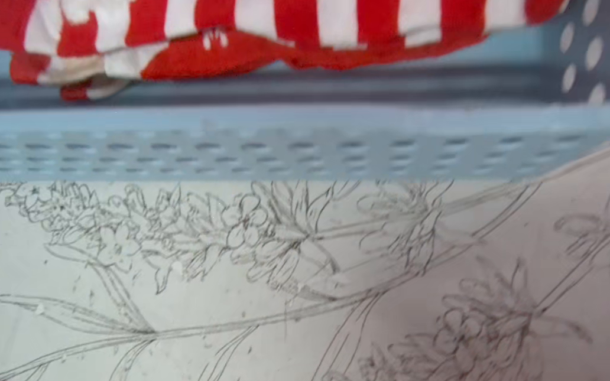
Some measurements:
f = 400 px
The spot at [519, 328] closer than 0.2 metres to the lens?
yes

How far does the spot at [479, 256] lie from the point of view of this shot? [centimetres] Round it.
16 centimetres

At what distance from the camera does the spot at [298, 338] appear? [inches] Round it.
6 inches

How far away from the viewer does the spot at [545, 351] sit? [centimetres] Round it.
14 centimetres

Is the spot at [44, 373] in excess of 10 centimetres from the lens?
yes

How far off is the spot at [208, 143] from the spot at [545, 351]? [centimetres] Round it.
14 centimetres

